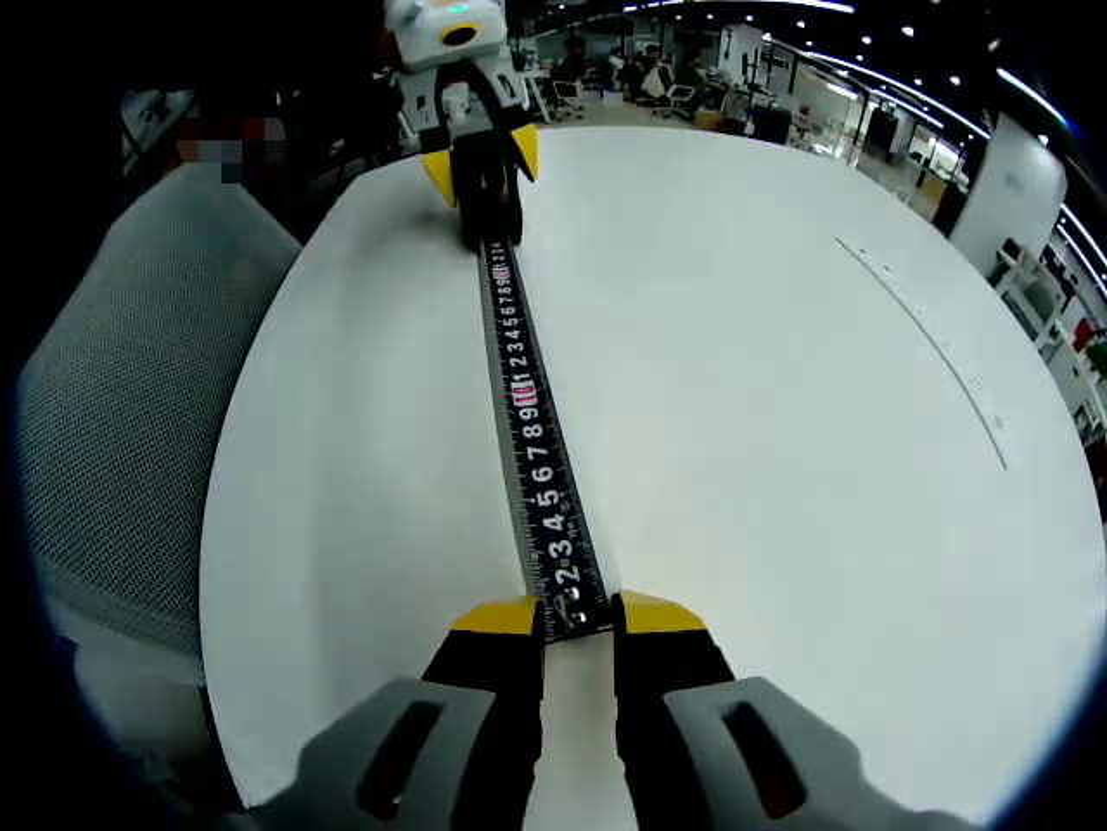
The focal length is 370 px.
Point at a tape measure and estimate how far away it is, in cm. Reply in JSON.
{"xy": [547, 515], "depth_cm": 13.1}
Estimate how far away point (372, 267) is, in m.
0.254
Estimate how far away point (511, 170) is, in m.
0.209
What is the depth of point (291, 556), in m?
0.133
